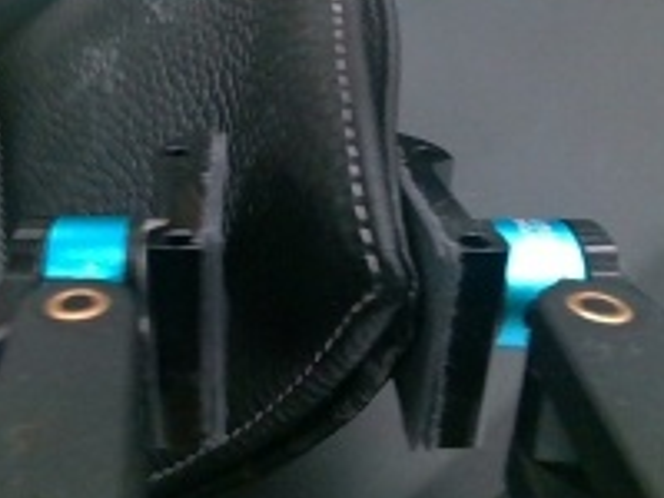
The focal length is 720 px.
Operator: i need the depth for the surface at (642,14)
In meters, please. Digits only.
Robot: 0.194
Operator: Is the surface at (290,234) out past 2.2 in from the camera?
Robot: Yes.
